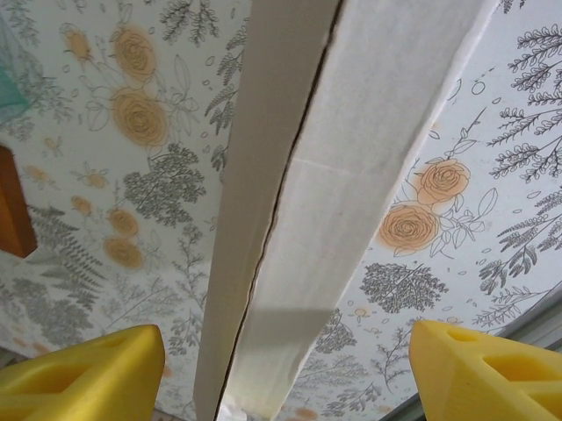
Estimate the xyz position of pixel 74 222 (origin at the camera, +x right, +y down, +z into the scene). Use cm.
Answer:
(-19.2, 1.1, 31.1)

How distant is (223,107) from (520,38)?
0.513 feet

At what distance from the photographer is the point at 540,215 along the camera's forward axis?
8.02 inches

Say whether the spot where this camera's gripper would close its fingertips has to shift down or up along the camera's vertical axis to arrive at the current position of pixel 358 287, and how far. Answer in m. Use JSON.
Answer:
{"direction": "down", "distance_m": 0.026}

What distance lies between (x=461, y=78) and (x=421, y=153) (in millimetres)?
44

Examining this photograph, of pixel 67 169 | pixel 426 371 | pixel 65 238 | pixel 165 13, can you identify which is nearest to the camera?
pixel 426 371

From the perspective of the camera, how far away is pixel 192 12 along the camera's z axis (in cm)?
18.2

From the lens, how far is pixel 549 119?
17.3cm

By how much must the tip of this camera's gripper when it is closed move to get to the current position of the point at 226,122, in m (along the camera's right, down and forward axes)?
(-0.037, -0.091, 0.123)

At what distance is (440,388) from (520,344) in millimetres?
20

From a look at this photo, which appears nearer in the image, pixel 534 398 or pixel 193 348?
pixel 534 398

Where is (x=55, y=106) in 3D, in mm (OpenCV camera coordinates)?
(-161, -73, 240)

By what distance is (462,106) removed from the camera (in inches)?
7.02

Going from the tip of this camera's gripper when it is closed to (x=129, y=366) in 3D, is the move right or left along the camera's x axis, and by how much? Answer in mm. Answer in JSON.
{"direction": "left", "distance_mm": 35}

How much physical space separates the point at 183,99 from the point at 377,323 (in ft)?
0.77

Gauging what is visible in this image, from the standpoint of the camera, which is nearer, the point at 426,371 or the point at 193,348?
the point at 426,371

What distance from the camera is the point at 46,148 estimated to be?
26.6 centimetres

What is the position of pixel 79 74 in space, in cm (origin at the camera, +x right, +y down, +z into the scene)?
(-13.2, -8.8, 22.0)

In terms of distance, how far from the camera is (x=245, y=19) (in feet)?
0.58

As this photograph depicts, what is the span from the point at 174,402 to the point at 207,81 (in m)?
0.49

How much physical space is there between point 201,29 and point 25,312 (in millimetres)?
461

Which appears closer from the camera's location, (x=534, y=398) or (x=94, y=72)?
(x=534, y=398)

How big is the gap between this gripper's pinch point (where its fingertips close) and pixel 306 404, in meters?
0.38

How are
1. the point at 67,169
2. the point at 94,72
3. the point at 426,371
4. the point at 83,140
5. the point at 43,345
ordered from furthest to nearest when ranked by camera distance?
1. the point at 43,345
2. the point at 67,169
3. the point at 83,140
4. the point at 94,72
5. the point at 426,371

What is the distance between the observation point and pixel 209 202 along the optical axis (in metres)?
0.26

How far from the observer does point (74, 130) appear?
0.25m

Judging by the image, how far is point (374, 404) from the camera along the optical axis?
378mm
